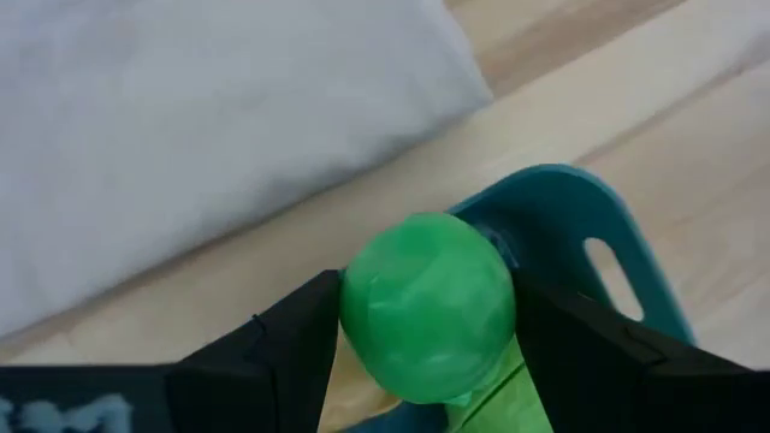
how wide would u say the green ball is
Options: 61 millimetres | 39 millimetres | 25 millimetres
39 millimetres
Along the viewing direction, how far away is the green ball?
Options: 77 millimetres | 43 millimetres | 250 millimetres | 139 millimetres
77 millimetres
